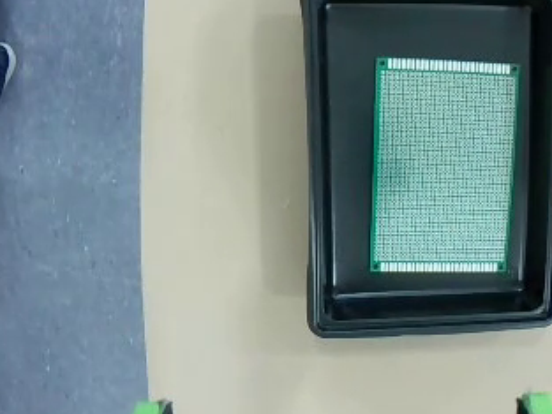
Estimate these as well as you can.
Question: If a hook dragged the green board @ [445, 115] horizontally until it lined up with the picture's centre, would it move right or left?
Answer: left

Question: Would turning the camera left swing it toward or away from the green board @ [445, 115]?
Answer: away from

